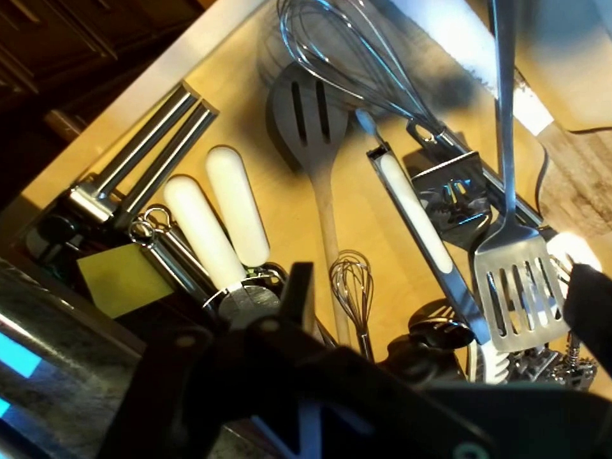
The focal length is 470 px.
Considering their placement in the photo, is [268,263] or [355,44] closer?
[355,44]

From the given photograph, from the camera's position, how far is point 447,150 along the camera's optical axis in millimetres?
378

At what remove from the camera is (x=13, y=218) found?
34.6cm

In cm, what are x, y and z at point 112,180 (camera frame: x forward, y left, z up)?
(37.0, 14.5, 3.7)

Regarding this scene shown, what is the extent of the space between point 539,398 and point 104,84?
520mm

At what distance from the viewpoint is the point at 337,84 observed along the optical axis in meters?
0.359

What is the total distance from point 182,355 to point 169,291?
1.075ft

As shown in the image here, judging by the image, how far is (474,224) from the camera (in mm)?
407

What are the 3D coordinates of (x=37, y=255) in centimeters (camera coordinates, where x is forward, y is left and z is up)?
(37.1, 20.0, -2.0)

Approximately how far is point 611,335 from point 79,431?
31.8cm

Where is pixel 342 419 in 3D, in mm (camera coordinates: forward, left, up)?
(85, -7, -34)

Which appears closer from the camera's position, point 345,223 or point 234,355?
point 234,355

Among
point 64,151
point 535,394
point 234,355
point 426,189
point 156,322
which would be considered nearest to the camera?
point 535,394

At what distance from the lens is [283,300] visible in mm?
132

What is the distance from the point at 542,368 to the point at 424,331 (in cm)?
14.0

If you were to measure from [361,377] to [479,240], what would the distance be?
0.357 m

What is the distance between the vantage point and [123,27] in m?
0.609

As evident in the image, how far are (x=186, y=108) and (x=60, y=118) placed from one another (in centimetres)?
12.9

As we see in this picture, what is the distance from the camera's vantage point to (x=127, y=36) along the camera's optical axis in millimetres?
601

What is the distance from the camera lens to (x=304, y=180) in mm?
400

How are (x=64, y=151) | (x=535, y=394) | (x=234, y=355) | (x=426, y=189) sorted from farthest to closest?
(x=426, y=189) > (x=64, y=151) > (x=234, y=355) > (x=535, y=394)

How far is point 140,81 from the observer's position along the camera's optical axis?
298 mm
